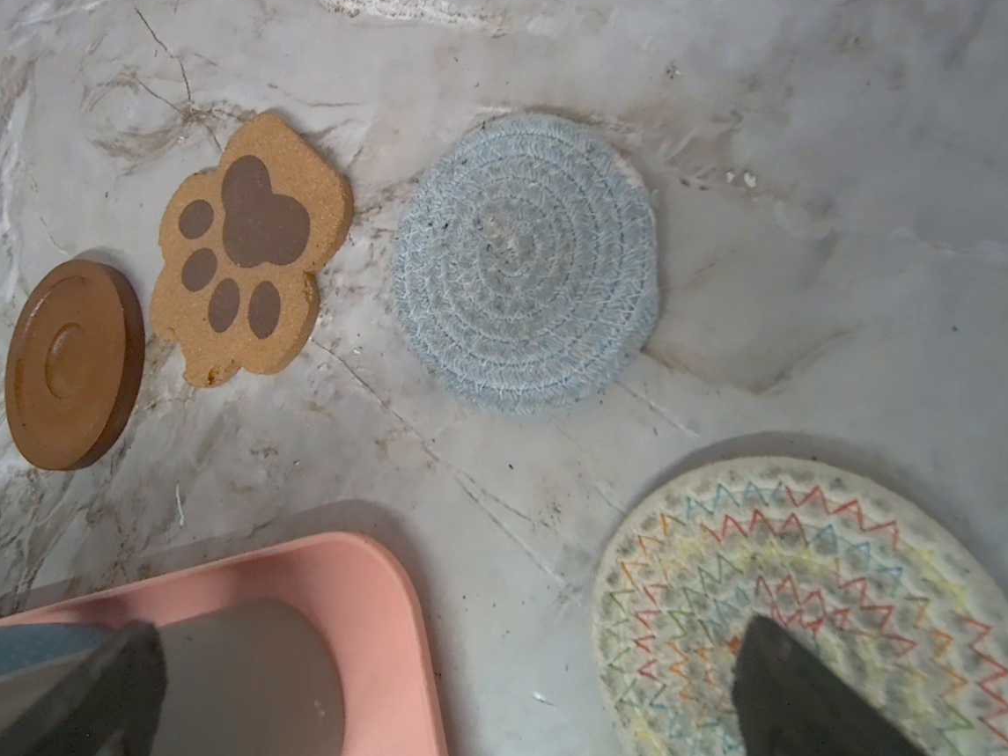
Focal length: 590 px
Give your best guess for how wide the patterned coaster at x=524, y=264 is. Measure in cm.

About 10.1 cm.

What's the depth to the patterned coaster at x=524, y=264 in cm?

About 22.1 cm.

